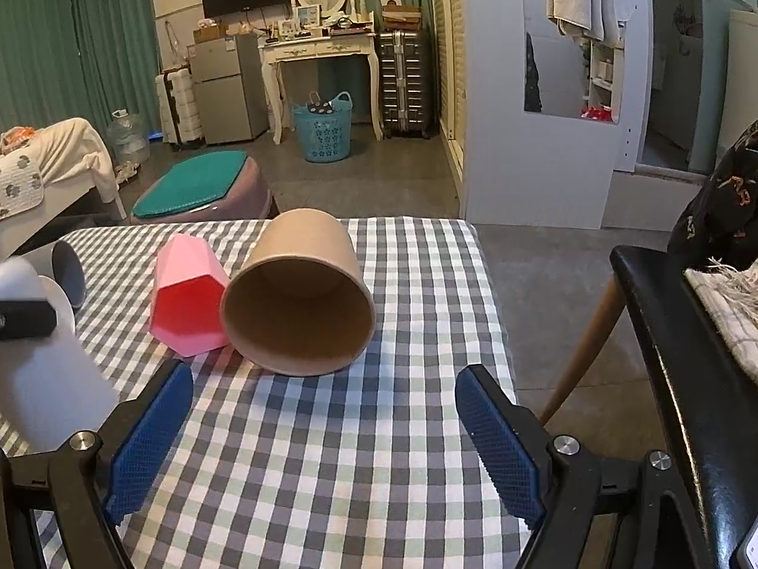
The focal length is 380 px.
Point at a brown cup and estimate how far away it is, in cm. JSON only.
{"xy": [296, 310], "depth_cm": 27.2}
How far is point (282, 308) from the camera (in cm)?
26.9
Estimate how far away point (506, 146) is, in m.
1.139
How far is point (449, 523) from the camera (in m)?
0.140
